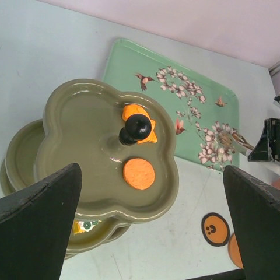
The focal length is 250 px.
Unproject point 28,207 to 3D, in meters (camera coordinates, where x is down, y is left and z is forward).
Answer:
(0.023, 0.038, 0.088)

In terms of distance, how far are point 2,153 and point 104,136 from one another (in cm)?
29.2

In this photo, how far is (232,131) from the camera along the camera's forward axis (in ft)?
2.568

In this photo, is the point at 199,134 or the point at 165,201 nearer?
the point at 165,201

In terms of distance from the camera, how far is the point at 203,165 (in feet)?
2.264

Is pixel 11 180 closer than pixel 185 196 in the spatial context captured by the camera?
Yes

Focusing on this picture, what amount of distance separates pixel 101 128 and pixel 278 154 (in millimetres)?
425

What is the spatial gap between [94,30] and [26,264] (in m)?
0.716

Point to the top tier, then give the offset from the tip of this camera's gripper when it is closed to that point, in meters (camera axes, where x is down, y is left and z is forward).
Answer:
(80,128), offset (-0.032, 0.079, 0.162)

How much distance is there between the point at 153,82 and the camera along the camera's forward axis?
2.362 ft

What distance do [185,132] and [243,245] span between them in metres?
0.597

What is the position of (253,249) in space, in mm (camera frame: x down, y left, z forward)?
(47, -48, 103)

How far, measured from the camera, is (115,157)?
317 millimetres

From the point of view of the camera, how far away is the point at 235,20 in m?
0.771

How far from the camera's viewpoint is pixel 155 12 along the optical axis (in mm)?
727

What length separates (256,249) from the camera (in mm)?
101

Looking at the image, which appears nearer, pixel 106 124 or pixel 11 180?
pixel 106 124

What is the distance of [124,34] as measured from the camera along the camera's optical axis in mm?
746
